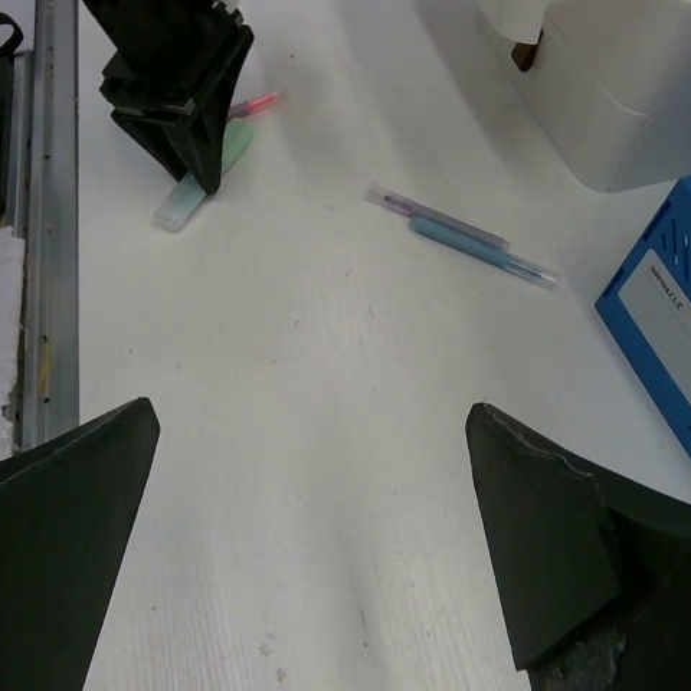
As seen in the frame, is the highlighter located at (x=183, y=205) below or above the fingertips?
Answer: above
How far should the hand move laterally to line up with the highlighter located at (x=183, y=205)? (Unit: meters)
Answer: left by 0.117
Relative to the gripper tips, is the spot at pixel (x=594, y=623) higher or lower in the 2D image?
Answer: lower
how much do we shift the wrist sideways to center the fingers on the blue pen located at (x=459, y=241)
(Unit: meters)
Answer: right by 0.099
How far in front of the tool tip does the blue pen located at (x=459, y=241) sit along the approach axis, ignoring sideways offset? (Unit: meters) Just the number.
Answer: 0.254
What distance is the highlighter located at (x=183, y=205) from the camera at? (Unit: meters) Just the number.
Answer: 0.452
